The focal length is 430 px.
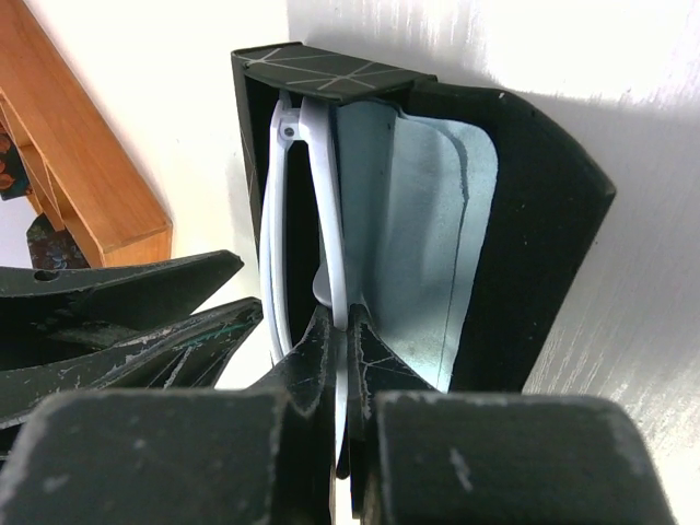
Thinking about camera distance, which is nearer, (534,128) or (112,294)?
(534,128)

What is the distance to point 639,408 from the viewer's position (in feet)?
0.319

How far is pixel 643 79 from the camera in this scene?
0.234 ft

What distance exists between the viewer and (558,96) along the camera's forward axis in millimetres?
82

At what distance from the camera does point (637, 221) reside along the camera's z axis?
8.1 cm

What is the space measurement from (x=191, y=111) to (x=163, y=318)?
0.101 m

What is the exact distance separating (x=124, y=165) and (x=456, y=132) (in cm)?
27.8

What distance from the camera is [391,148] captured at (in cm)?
12.0

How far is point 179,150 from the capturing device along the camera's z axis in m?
0.232

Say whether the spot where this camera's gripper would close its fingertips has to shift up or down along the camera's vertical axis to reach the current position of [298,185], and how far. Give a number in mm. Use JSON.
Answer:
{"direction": "up", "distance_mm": 41}

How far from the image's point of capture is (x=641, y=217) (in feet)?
0.264

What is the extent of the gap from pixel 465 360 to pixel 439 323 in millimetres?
14

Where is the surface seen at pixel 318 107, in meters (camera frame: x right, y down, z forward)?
(-0.008, -0.040, 0.110)

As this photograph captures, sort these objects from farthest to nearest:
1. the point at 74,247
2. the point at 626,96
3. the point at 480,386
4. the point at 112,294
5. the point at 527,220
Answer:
the point at 74,247 → the point at 112,294 → the point at 480,386 → the point at 527,220 → the point at 626,96

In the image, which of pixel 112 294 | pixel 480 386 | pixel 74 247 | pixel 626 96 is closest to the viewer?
pixel 626 96

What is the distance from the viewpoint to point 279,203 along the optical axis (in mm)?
122

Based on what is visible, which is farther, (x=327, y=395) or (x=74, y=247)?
(x=74, y=247)

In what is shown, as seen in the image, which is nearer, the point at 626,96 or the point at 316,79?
the point at 626,96

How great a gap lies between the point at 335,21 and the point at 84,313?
0.509ft

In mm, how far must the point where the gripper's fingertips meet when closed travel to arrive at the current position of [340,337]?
40

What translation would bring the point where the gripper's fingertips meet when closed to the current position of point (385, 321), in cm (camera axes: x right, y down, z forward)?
(1.5, 0.4, 0.6)

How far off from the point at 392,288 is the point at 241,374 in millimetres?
226

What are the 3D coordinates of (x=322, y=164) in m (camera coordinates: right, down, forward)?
(-0.007, -0.026, 0.111)

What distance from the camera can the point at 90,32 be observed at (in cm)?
25.8

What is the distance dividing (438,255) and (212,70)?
0.399 ft

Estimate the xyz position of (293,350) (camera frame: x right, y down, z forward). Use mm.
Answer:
(-13, 20, 101)

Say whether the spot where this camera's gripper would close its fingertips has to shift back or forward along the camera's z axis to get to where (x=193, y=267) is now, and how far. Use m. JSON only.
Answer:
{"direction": "forward", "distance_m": 0.048}
